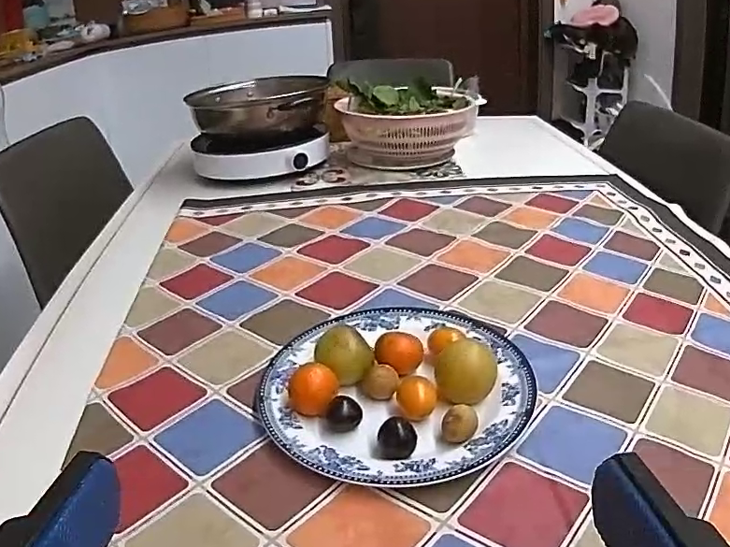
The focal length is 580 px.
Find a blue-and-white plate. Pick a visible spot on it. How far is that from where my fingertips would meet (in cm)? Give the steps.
Where the fingertips would meet: pixel (355, 444), depth: about 13.1 cm
Blue-and-white plate: pixel (344, 458), depth: about 38.8 cm
Forward = object depth - fingertip depth = 38.8 - 13.1 = 25.7 cm
Right of the fingertips: about -0.8 cm
Down from the fingertips: about 7.9 cm
Distance = sqrt(forward^2 + right^2 + down^2) = sqrt(25.7^2 + (-0.8)^2 + 7.9^2) = 26.9 cm
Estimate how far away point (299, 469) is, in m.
0.392
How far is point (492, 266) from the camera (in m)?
0.643
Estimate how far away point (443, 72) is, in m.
1.493
